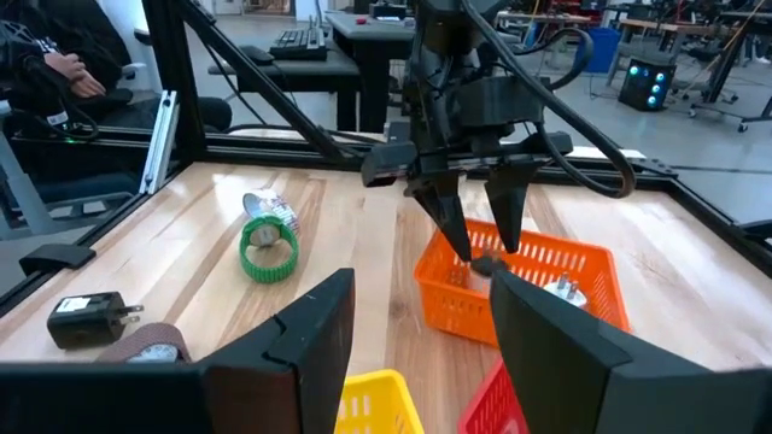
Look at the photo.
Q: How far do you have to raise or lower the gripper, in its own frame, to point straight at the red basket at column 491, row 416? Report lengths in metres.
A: 0.130 down
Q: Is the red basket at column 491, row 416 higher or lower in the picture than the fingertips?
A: Lower
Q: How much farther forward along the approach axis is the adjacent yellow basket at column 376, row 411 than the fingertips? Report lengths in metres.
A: 0.079
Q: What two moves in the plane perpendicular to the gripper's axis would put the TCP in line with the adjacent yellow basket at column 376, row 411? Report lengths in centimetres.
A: 1.6 left, then 13.0 down
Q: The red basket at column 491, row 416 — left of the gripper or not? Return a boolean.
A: False
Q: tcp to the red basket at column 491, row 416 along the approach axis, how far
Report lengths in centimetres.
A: 7.5
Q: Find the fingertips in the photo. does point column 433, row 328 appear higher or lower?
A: Lower
